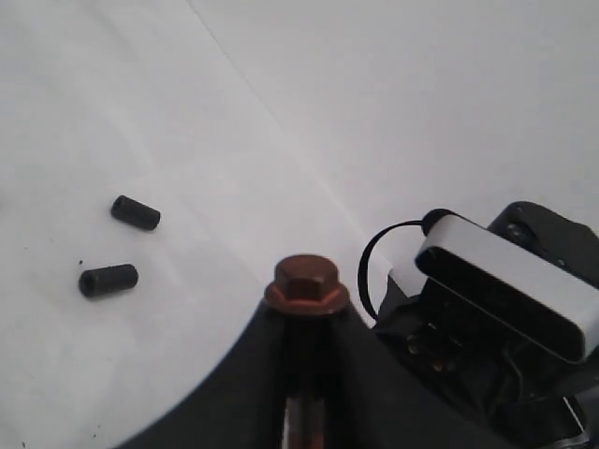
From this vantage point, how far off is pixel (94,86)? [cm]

43.9

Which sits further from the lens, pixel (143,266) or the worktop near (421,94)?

worktop near (421,94)

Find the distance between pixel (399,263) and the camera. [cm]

75.4

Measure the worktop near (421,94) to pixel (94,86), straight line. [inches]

17.6

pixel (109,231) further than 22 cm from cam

Yes

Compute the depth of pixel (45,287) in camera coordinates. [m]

0.277

